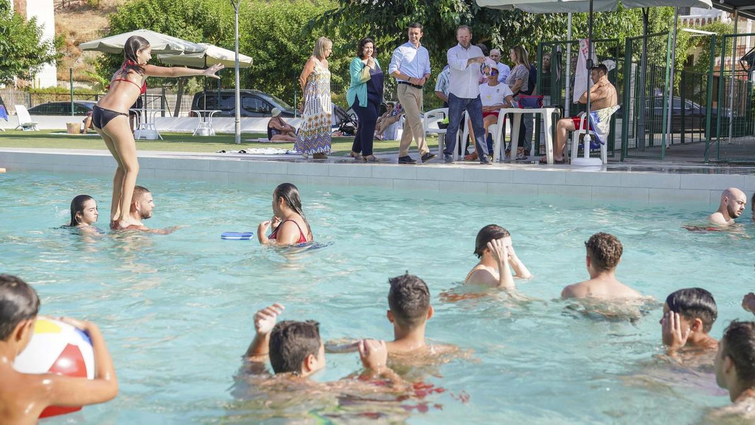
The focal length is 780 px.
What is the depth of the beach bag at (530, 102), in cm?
1271.1
